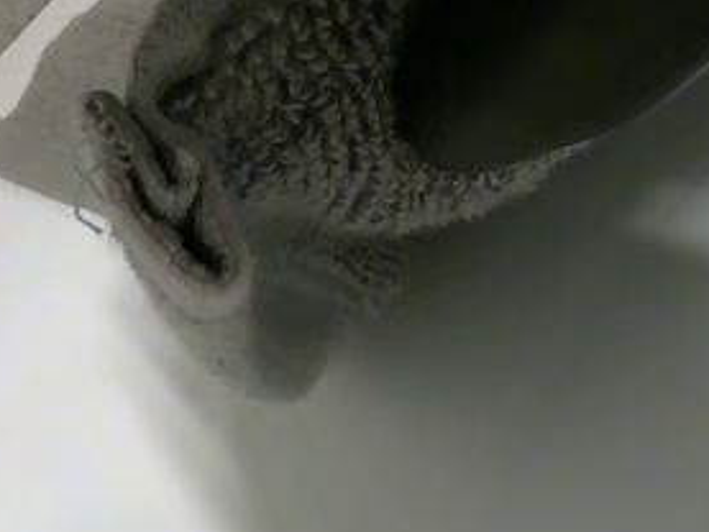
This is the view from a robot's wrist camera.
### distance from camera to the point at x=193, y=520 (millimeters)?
188 millimeters

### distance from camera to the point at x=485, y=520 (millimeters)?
145 millimeters

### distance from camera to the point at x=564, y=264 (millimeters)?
165 millimeters

